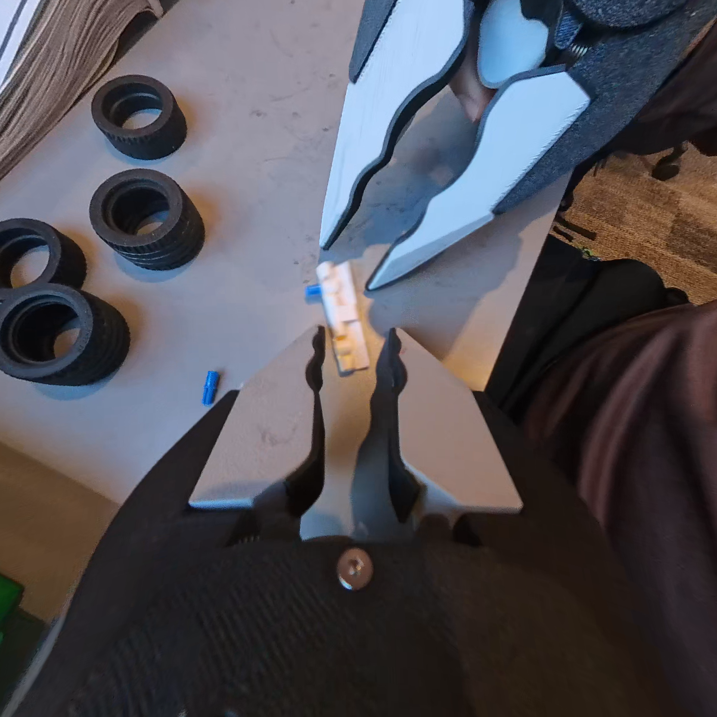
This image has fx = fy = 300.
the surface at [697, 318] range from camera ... 0.177 m
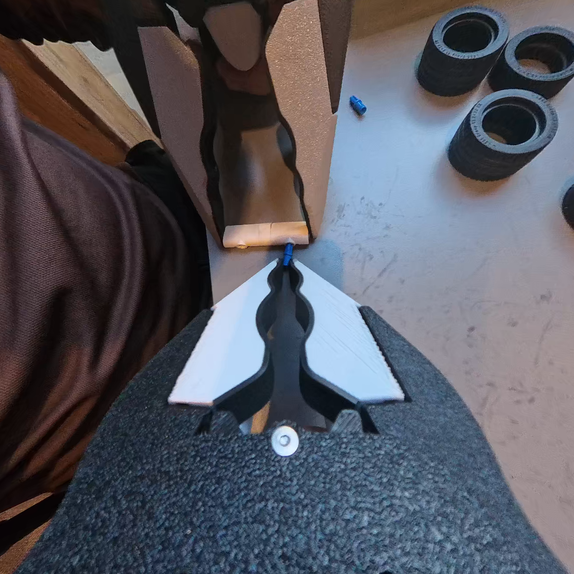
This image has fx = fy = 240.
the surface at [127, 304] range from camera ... 0.191 m
